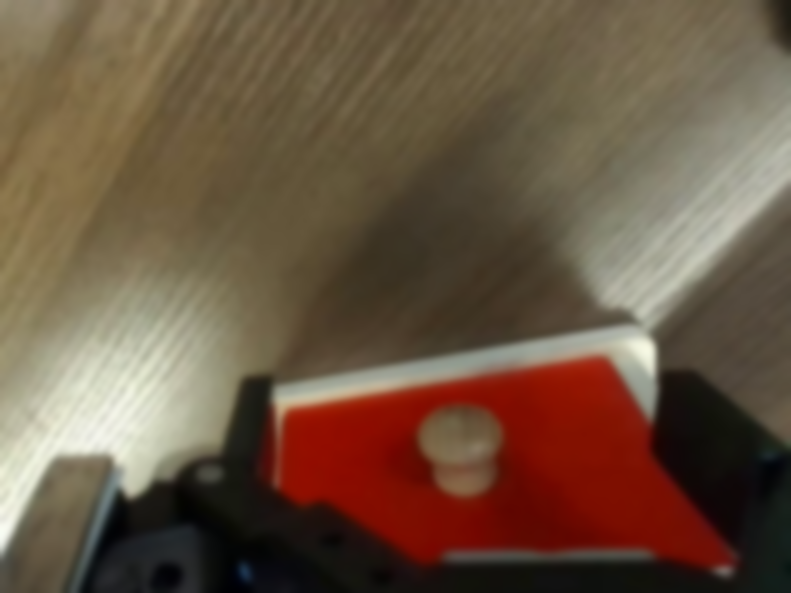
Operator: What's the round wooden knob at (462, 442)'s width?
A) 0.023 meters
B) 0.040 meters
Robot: A
